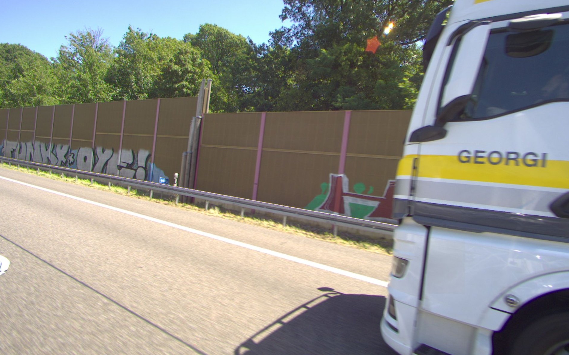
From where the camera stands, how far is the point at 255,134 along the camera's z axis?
13.7m

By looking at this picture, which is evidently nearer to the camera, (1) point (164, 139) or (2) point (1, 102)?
(1) point (164, 139)

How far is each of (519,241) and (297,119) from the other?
1091cm

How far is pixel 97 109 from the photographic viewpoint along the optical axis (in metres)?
24.2

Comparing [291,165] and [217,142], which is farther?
[217,142]

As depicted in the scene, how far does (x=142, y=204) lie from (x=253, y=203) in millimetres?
4972

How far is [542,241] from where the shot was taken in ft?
6.66

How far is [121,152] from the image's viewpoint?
72.5ft

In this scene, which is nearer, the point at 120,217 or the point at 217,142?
the point at 120,217

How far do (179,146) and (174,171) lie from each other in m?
1.61

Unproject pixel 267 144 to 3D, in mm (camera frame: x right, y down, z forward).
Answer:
(-752, -1415, 13286)

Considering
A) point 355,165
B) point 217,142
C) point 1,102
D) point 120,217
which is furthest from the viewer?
point 1,102

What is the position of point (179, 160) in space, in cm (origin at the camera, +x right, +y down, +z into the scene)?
(-655, -105, 1862)

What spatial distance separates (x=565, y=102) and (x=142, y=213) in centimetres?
1036

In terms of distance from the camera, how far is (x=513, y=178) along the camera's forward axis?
2.21m

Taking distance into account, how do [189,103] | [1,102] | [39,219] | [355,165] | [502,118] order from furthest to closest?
[1,102], [189,103], [355,165], [39,219], [502,118]

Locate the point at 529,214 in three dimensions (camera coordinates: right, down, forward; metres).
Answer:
(1.78, 0.26, 2.13)

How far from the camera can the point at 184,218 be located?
997 centimetres

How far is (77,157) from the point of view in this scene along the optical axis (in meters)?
25.6

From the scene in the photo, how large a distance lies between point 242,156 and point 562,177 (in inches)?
498

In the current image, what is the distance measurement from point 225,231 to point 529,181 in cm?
734

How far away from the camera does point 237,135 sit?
46.8 feet

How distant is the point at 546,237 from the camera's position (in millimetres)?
2041
